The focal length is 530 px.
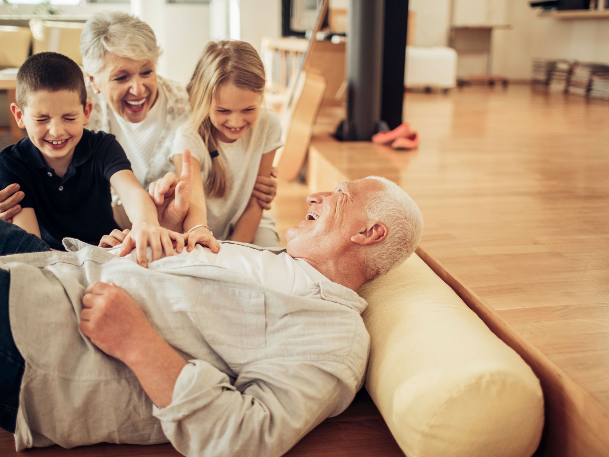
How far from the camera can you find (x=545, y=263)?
1.49m

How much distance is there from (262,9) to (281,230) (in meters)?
5.22

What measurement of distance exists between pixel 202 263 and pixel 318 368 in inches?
12.7

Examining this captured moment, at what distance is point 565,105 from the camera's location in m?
5.15

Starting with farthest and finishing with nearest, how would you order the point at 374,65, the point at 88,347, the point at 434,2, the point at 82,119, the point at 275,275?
1. the point at 434,2
2. the point at 374,65
3. the point at 82,119
4. the point at 275,275
5. the point at 88,347

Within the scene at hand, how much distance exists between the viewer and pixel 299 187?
3.46 metres

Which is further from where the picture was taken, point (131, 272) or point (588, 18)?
point (588, 18)

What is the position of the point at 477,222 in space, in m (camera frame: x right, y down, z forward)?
(0.61, -0.02, 1.88)

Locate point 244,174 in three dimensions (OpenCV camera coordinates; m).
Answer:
(-0.21, -0.19, 1.82)

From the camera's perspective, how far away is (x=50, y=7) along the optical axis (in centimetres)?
636

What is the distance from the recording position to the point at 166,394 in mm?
947

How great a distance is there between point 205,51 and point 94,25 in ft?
1.08

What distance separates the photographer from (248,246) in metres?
1.33

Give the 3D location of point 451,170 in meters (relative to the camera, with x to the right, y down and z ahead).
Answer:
(0.73, -0.29, 2.64)

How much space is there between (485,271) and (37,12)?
6774mm

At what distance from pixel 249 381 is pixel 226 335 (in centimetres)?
10

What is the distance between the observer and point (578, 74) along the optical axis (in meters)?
6.18

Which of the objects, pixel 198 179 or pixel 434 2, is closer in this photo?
pixel 198 179

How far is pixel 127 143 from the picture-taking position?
179 centimetres

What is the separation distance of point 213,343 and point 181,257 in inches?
8.9

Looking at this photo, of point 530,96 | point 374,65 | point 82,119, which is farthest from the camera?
point 530,96

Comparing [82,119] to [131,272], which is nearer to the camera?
[131,272]

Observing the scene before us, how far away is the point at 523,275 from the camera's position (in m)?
1.41
